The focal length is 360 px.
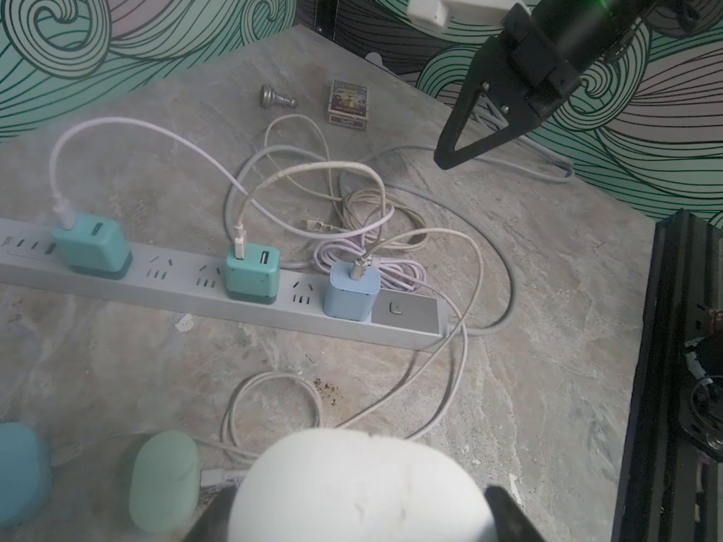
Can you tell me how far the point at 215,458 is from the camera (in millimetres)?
269

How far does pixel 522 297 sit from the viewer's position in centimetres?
42.5

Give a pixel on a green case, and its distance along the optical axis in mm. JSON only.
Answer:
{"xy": [164, 479], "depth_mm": 234}

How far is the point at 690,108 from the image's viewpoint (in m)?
0.541

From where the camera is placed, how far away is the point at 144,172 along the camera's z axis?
0.423 meters

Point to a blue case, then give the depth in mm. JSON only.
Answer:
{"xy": [1, 479], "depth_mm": 218}

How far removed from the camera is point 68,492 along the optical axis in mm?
240

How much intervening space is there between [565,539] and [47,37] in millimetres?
708

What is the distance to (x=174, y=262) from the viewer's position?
324mm

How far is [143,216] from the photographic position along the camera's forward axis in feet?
1.266

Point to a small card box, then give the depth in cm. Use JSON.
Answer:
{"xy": [350, 102], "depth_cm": 56.0}

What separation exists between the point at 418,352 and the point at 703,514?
0.283 metres

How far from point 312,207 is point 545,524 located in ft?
1.220

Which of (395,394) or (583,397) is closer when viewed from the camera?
(395,394)

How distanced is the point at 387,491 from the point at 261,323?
28.4cm

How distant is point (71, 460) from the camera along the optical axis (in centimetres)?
25.0

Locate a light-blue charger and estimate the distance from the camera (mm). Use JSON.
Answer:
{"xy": [353, 293], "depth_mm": 297}

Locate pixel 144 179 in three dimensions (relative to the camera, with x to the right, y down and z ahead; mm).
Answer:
(-248, -97, 417)

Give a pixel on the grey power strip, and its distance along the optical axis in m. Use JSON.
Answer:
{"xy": [193, 293], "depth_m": 0.312}

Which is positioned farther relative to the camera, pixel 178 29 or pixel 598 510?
pixel 178 29

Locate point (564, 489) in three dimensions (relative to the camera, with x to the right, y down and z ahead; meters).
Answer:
(0.176, 0.178, 0.308)

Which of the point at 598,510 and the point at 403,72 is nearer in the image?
the point at 598,510
